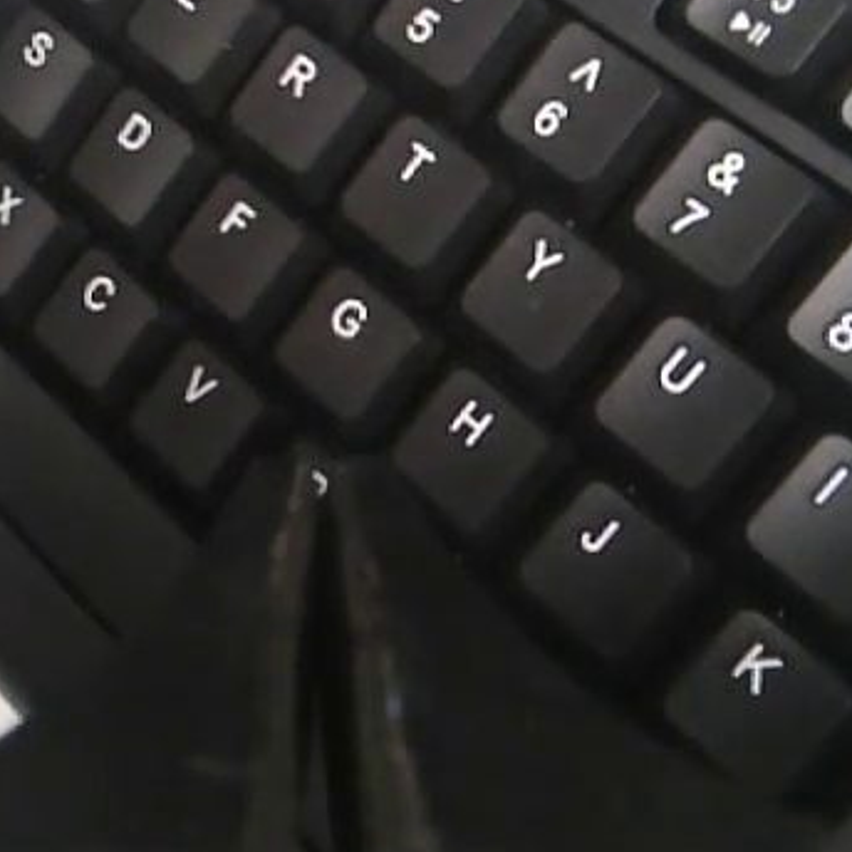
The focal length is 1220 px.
The gripper tips — how far from the keyboard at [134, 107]? Reply in plain English.
Looks like 71 mm.
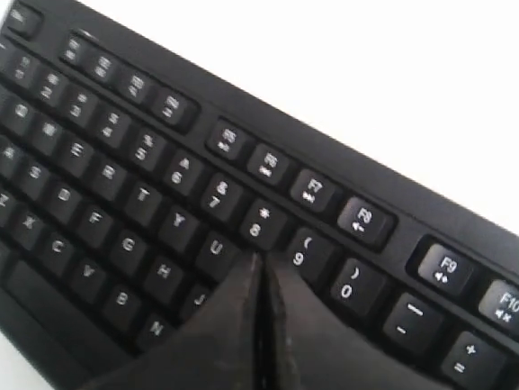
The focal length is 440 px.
The gripper tips — how far from the keyboard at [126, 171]? Reply in plain English.
Looks like 91 mm.
